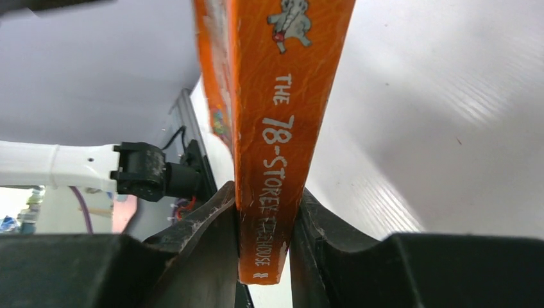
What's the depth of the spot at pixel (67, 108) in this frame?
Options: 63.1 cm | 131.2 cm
63.1 cm
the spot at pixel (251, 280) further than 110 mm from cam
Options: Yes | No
Yes
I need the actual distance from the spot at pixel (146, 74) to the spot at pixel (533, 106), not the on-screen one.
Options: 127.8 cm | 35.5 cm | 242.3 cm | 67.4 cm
67.4 cm
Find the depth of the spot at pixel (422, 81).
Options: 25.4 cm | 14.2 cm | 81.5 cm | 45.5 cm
25.4 cm
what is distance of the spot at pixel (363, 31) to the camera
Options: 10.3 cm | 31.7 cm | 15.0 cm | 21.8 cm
31.7 cm
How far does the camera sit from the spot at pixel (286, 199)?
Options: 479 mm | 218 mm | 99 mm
99 mm
